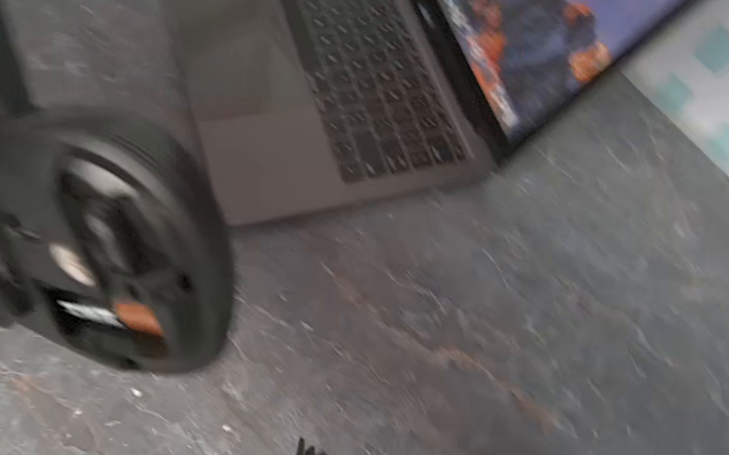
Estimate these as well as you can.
From the camera's viewpoint, the farther of point 28,267 and point 397,140 is point 397,140.
Checking point 33,216 against point 714,173, the one with less depth is point 33,216.
The difference in camera distance, point 713,273 minus point 164,289, is 36.2cm.
Along the camera's viewing axis, point 562,152 is 49.0cm out.
The 3D distance between point 397,140 and point 713,273 comes to 25.9cm.
